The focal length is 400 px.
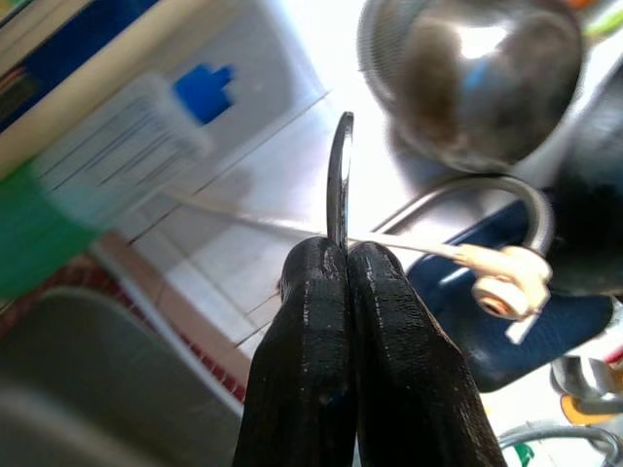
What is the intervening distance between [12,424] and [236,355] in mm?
230

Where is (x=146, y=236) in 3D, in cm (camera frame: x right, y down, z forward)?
(-18.8, 0.1, 43.9)

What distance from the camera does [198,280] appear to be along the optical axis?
18.62 inches

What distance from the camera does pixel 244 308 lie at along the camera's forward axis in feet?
1.652

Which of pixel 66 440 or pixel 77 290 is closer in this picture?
pixel 77 290

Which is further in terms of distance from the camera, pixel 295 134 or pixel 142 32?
pixel 295 134

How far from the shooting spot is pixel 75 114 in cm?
21.7

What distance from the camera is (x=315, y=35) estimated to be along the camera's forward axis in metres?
0.398

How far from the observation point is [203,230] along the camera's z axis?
0.450 metres

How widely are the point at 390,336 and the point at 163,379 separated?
41.1cm

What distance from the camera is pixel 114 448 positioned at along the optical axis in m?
0.426

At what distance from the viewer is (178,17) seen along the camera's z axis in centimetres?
20.7

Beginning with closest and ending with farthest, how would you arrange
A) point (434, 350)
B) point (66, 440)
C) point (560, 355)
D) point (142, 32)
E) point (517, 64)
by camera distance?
point (434, 350) → point (142, 32) → point (517, 64) → point (66, 440) → point (560, 355)

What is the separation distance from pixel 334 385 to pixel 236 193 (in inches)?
15.81

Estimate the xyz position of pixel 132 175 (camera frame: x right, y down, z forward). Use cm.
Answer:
(-10.6, -3.6, 22.9)

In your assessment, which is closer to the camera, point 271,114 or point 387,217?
point 271,114

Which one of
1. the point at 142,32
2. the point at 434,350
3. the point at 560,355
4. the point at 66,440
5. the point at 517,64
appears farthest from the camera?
the point at 560,355

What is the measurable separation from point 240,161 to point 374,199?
6.58 inches

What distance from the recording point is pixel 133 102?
0.713ft

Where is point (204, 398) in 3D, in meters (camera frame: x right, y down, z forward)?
(-0.119, 0.181, 0.432)

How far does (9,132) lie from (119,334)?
228 mm

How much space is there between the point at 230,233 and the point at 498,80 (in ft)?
1.033

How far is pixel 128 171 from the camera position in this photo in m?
0.227
